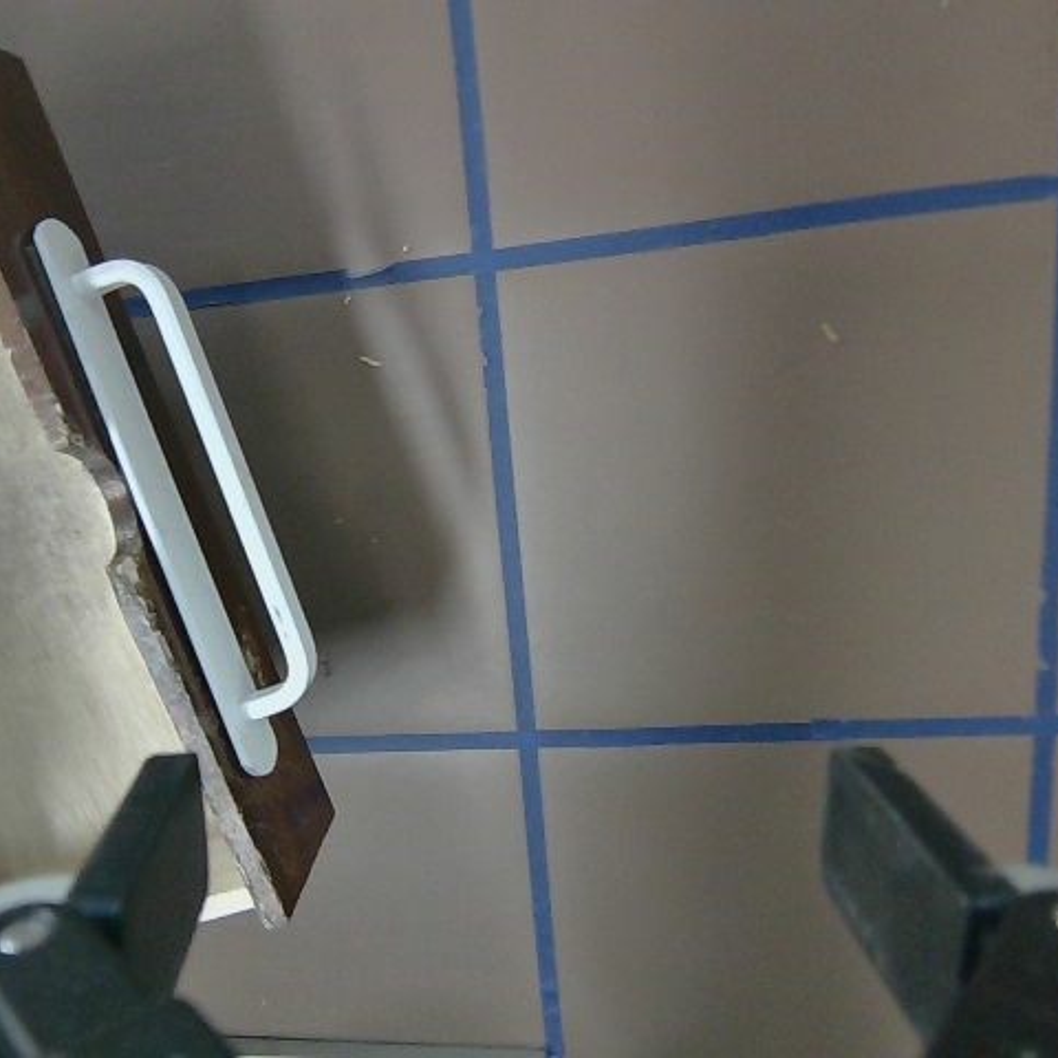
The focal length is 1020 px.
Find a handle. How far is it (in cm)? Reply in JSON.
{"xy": [80, 285], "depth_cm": 33.7}
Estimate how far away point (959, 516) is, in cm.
45.5
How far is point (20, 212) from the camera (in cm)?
33.3
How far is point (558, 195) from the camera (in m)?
0.46
